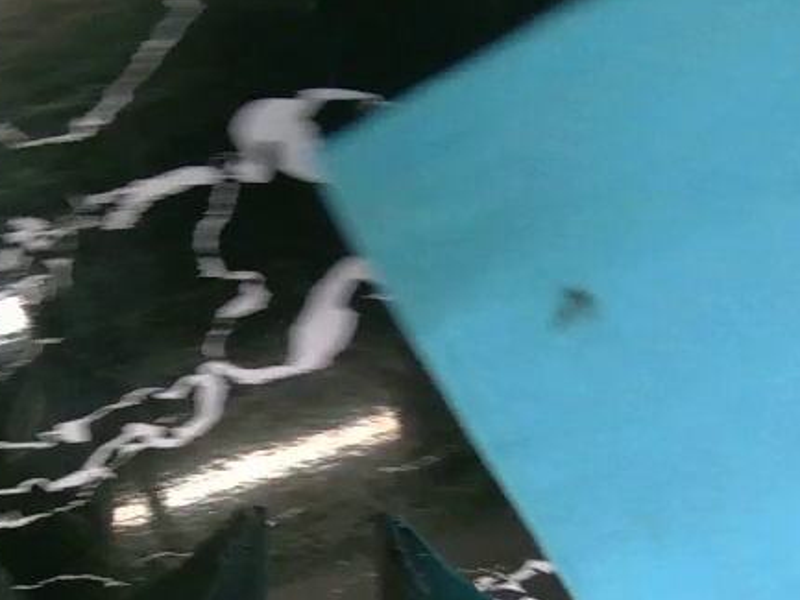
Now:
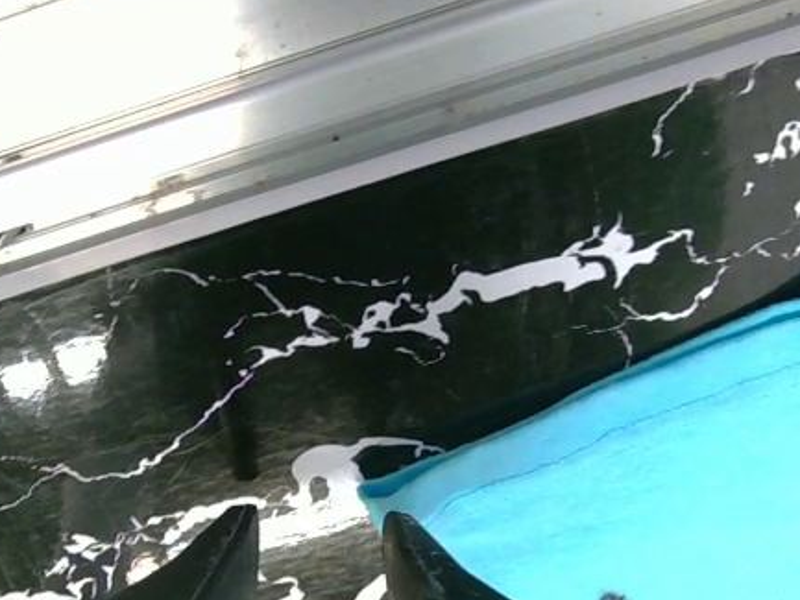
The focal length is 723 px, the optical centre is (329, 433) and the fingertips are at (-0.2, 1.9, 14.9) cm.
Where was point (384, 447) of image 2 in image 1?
[335, 99]
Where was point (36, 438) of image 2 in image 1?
out of view
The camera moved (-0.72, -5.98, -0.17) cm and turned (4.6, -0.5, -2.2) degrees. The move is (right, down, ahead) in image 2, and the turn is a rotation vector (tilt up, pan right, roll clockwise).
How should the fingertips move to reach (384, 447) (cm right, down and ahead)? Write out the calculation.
In image 1: (335, 99)
Lens distortion: small
Without the rotation = (335, 99) rotated by (-4.6, 0.5, 2.2) degrees = (352, 168)
Shift in y = 168 - 447 = -279 px
Pixels from centre = 168 - 433 = -265 px
Depth = (focal length · move down - pixels from centre · move ahead) / shift = (723 · (-5.98) - (-265) · (-0.17)) / (-279) = (-4323.54 - 45.05) / (-279) = -4368.59 / (-279) = 15.7 cm
Right of the camera = (x - centre x) · depth / focal length = (384 - 329) · 15.7 / 723 = 1.2 cm
Down from the camera = (y - centre y) · depth / focal length = (447 - 433) · 15.7 / 723 = 0.3 cm
From the fingertips = (right, down, depth) - fingertips = (1.2, 0.3, 15.7) - (-0.2, 1.9, 14.9) = (1.4, -1.6, 0.8) cm
Between the fingers? no
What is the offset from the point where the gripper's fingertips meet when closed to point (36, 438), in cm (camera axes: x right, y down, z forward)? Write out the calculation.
In image 1: out of view, so can't triangulate
Depth by eye ≈ 14.8 cm
Right of the camera = (x - centre x) · depth / focal length = (36 - 329) · 14.8 / 723 = -6.0 cm
Down from the camera = (y - centre y) · depth / focal length = (438 - 433) · 14.8 / 723 = 0.1 cm
From the fingertips = (right, down, depth) - fingertips = (-6.0, 0.1, 14.8) - (-0.2, 1.9, 14.9) = (-5.8, -1.8, -0.1) cm
Between the fingers? no
